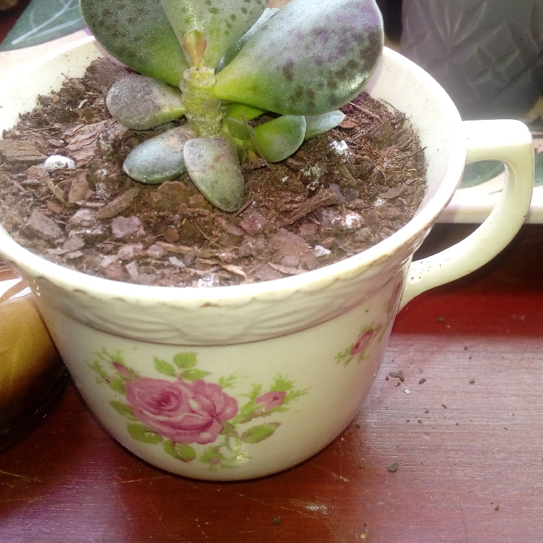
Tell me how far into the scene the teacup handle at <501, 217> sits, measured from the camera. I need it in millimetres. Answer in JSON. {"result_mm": 184}
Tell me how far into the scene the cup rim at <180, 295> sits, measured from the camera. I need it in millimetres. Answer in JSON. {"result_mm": 142}
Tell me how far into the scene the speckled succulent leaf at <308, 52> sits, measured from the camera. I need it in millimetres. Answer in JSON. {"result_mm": 157}
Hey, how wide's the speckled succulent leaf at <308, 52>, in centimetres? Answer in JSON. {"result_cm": 1.9}
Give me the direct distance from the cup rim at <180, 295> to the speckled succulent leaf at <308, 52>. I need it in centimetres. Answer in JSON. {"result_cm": 4.7}
